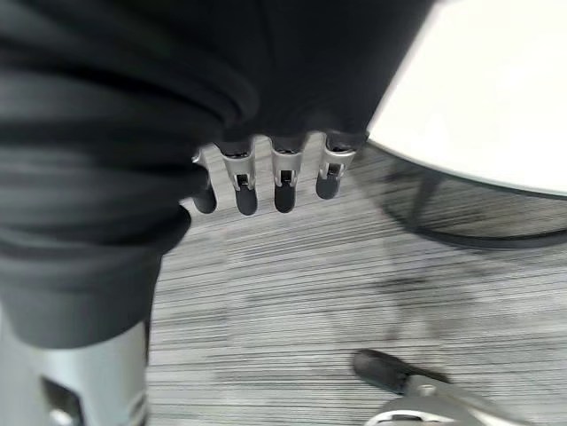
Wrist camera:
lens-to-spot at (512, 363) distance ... 523 millimeters
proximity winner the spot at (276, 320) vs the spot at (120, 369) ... The spot at (120, 369)
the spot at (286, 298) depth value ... 696 millimeters
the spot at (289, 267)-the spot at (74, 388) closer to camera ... The spot at (74, 388)
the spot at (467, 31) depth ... 241 millimeters
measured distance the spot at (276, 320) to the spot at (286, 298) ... 60 millimeters
